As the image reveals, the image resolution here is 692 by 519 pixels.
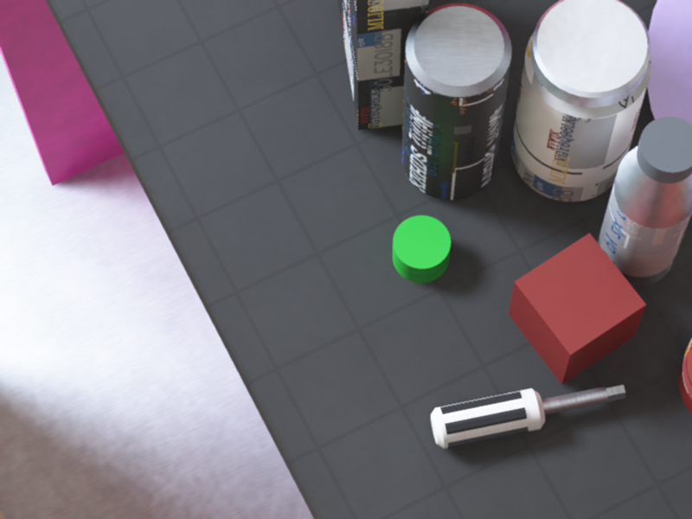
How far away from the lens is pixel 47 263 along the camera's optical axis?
6.341 feet

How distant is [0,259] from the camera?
193.5 centimetres

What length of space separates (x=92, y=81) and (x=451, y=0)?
0.699ft

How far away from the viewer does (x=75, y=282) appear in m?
1.925

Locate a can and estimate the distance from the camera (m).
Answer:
[454,99], 0.957 m

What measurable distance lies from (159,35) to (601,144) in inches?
10.83

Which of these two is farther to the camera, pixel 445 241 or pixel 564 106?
pixel 445 241

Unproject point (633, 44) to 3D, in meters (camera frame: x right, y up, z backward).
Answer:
(0.144, 0.107, -0.964)

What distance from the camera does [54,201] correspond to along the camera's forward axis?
77.09 inches

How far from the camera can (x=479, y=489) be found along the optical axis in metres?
1.012

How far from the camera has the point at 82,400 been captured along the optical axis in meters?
1.878

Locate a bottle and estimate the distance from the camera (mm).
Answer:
(650,202), 959 mm

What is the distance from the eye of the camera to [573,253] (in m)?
1.009

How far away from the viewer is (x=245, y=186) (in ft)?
3.542

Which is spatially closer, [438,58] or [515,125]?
[438,58]

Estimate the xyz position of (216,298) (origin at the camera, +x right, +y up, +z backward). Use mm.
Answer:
(-71, -22, -1054)

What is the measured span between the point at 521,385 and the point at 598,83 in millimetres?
176

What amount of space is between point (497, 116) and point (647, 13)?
0.167 metres

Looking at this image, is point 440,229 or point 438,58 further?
point 440,229
